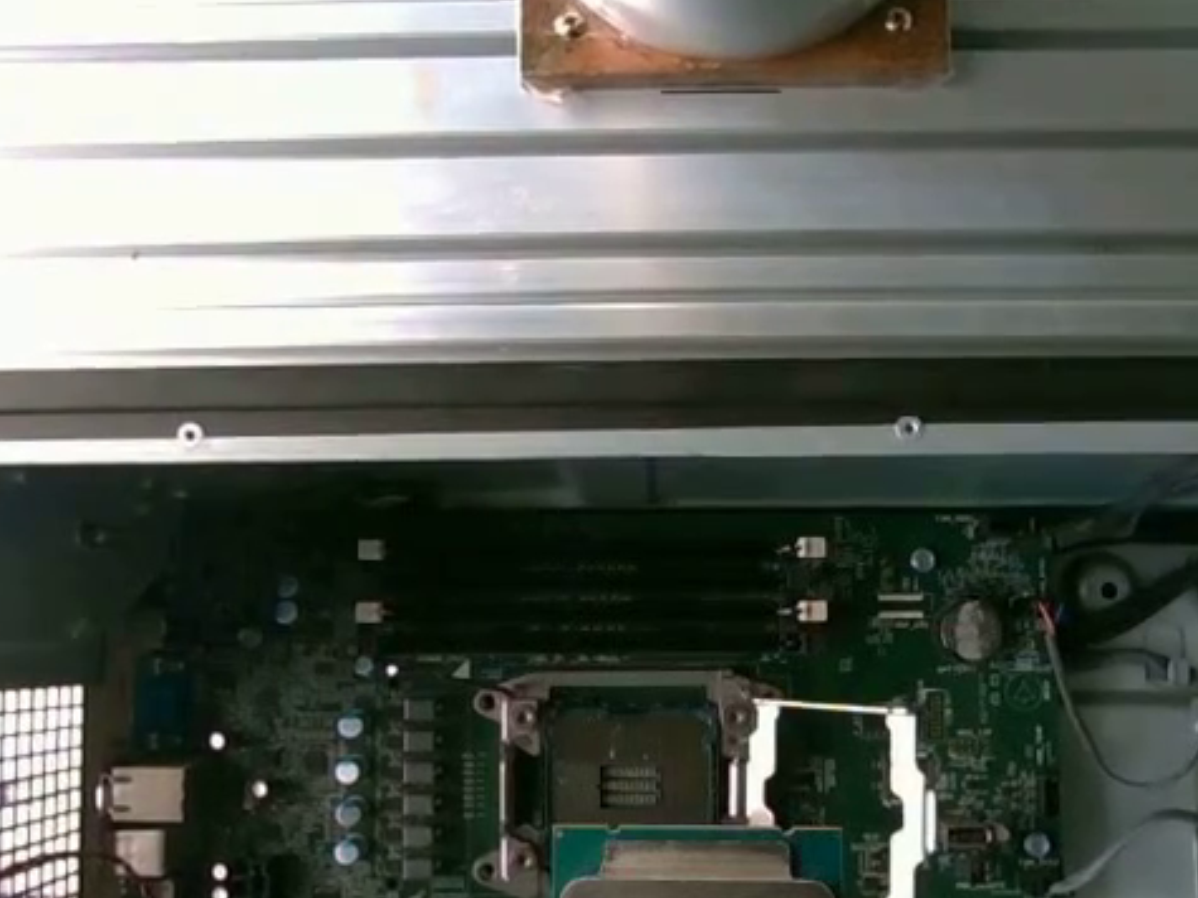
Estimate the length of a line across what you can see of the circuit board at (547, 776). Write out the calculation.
Real size ≈ 28.4 cm
Opposite edges: (190, 780), (1055, 771)
Size in pixels = √((1055 - 190)² + (780 - 771)²) = 865 px
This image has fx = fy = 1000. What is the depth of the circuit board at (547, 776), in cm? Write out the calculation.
Depth = focal length · real size / size in pixels = 1000 · 28.4 / 865 = 32.8 cm
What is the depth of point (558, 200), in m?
0.366
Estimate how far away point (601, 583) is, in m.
0.335
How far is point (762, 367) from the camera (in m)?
0.188
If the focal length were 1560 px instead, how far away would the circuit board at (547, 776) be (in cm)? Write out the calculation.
Depth = focal length · real size / size in pixels = 1560 · 28.4 / 865 = 51.2 cm
